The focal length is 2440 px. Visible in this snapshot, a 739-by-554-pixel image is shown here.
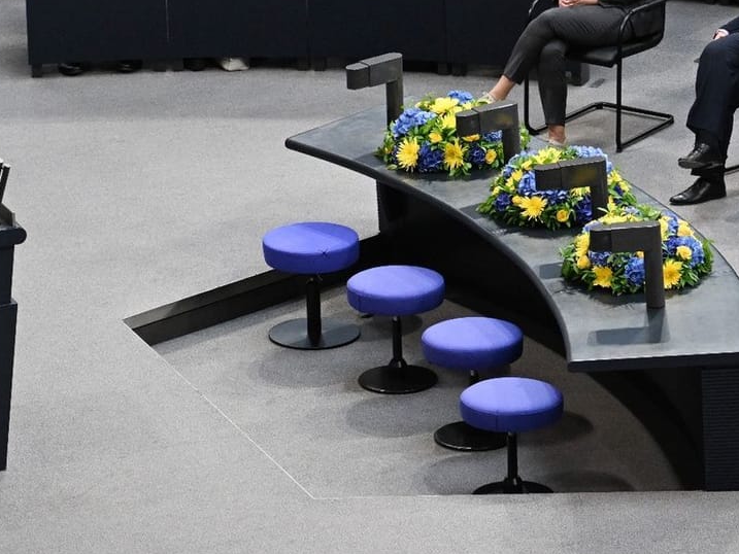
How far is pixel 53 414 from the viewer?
9742mm

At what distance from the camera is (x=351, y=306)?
10.8 meters

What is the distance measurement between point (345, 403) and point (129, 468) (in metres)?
1.43

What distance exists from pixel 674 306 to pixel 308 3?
4.79 metres

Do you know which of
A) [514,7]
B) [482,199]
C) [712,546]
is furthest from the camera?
[514,7]

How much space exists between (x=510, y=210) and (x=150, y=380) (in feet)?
5.30

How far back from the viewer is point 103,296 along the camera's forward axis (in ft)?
35.4

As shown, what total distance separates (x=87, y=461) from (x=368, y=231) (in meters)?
2.66

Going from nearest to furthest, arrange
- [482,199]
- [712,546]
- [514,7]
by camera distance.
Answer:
[712,546]
[482,199]
[514,7]

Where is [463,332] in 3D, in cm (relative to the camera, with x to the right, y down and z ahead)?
(38, 23, 997)

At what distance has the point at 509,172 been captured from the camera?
10.1 metres

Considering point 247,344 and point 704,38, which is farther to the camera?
point 704,38

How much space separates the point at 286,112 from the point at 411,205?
1792 millimetres

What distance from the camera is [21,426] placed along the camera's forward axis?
9.66 m

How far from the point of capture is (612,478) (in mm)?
9787

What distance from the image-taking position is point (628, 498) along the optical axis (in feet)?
29.4

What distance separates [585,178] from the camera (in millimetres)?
9806

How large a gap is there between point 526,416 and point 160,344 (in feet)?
7.10

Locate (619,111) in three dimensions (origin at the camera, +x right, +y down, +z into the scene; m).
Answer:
(1.26, -0.84, 12.26)

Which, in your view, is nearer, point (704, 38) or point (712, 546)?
point (712, 546)

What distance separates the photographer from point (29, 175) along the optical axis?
1208 cm

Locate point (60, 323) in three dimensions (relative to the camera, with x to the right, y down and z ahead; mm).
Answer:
(-1310, 198, 10514)

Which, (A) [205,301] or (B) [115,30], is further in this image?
(B) [115,30]
